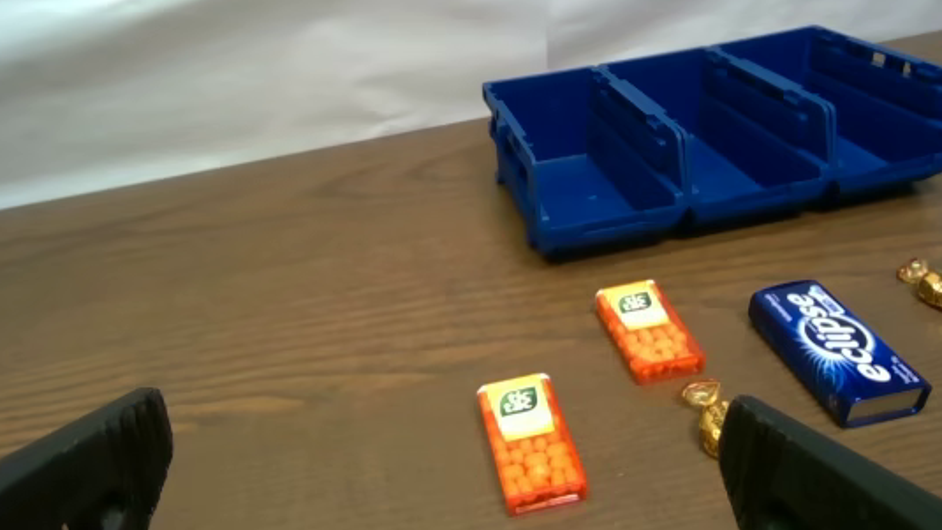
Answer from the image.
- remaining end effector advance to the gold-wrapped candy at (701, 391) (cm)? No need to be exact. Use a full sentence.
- The along-axis distance from the fingertips to the gold-wrapped candy at (701, 391) works out to 15 cm.
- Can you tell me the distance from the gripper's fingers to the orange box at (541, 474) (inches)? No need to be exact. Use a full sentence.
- The orange box at (541, 474) sits 7 in from the gripper's fingertips.
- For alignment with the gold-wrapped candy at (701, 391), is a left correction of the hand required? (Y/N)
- N
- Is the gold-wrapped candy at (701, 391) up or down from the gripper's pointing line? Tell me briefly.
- Go down.
